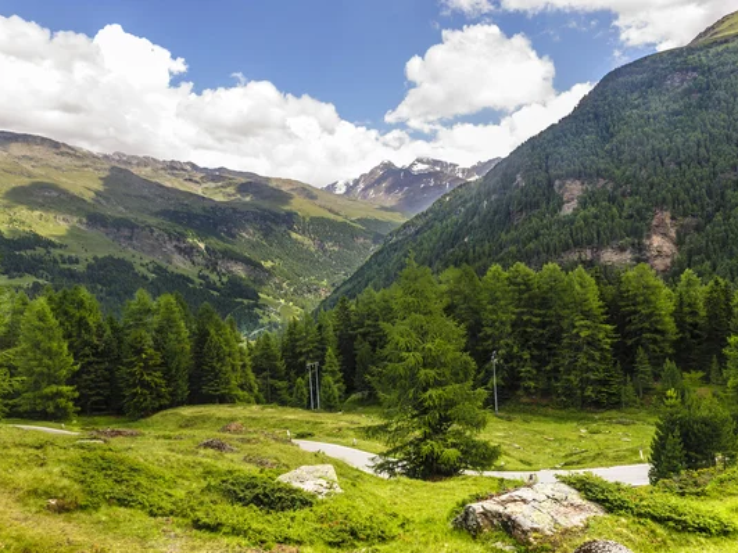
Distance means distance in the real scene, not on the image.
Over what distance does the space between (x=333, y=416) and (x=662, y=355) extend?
50.6 metres

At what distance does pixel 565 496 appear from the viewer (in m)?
14.8

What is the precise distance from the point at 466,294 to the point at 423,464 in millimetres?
50263

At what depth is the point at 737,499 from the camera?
1821 cm

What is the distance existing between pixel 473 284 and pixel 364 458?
140 feet

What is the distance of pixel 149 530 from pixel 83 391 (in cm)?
6708

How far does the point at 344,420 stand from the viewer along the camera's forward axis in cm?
6131

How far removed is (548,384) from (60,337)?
6966 cm

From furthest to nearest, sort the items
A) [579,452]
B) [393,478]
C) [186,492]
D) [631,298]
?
[631,298]
[579,452]
[393,478]
[186,492]

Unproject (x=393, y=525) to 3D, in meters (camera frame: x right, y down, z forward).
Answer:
(0.86, 8.85, 16.07)

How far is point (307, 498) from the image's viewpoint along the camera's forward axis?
1777 centimetres

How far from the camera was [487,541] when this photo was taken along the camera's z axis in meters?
13.6

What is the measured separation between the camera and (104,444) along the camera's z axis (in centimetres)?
2902

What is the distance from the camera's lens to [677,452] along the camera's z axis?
26.8 m

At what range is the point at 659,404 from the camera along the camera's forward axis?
2379 inches

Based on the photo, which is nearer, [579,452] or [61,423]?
[579,452]

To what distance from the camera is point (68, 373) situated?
199 feet

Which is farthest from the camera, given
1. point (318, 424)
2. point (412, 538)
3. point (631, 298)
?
point (631, 298)

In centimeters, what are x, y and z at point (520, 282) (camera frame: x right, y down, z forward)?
(2365, 90, 7055)

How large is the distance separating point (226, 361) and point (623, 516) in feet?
241

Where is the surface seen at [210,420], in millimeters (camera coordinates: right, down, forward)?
(-20306, 18490, 58153)

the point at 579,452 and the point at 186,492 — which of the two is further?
the point at 579,452
